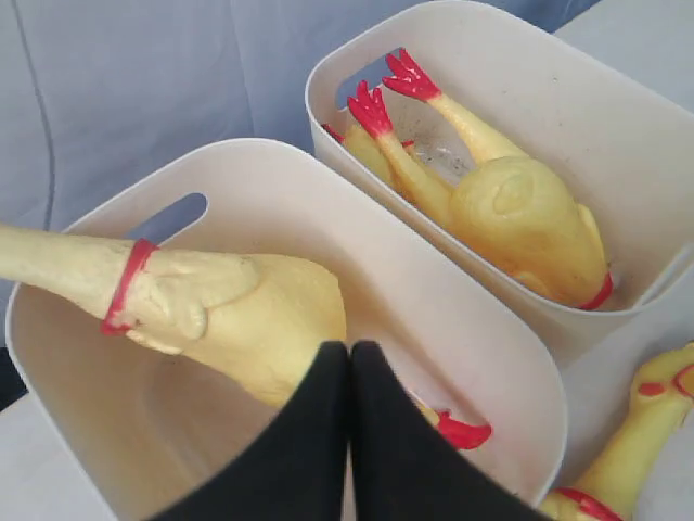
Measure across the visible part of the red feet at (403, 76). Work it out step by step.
Actual span: about 4.2 cm
Edge pixels: (386, 58), (425, 101)
Span in pixels = sqrt((425 - 386)^2 + (101 - 58)^2) = 58 px
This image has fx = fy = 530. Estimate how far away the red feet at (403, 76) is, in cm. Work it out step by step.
Depth = focal length * actual span / span in pixels = 530 * 4.2 / 58 = 38.4 cm
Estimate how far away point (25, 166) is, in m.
0.435
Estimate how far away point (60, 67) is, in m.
0.397
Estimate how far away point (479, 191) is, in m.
0.348
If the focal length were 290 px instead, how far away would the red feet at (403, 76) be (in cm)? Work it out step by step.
Depth = focal length * actual span / span in pixels = 290 * 4.2 / 58 = 21.0 cm
